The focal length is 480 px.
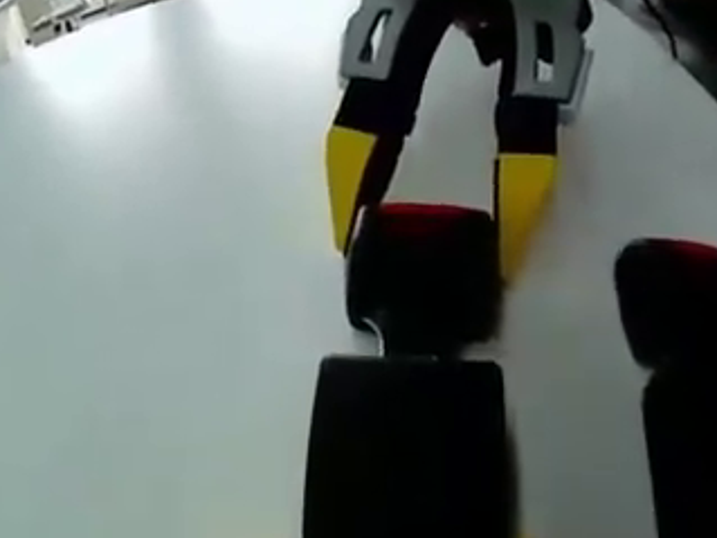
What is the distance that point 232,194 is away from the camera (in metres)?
0.222

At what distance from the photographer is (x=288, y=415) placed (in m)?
0.146

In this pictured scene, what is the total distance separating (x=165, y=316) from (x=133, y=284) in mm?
28

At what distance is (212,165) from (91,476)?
6.45 inches

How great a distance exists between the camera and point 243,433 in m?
0.143

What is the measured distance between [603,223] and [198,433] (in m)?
0.184

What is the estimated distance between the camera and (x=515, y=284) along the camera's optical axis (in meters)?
0.172

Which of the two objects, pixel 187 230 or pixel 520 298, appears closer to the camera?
pixel 520 298

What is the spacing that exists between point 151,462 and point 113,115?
0.879ft

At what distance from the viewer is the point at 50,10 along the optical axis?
245.9 cm

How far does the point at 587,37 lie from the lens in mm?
339

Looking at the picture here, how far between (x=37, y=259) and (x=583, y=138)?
0.300m

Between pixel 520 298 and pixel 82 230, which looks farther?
pixel 82 230

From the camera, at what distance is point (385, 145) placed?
0.601 ft

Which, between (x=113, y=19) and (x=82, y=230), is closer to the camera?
(x=82, y=230)

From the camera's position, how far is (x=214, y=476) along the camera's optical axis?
0.134 m

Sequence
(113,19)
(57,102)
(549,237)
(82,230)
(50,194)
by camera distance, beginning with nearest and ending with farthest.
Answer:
(549,237)
(82,230)
(50,194)
(57,102)
(113,19)

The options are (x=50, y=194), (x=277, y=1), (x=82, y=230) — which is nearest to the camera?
(x=82, y=230)

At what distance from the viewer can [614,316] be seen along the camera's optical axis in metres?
0.159

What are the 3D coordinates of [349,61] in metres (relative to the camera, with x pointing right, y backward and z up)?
(-0.005, -0.183, 0.085)

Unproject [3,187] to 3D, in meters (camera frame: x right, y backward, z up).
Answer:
(-0.257, -0.272, 0.068)

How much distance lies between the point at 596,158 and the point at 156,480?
0.245 m

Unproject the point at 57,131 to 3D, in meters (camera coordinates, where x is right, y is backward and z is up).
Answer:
(-0.236, -0.310, 0.115)
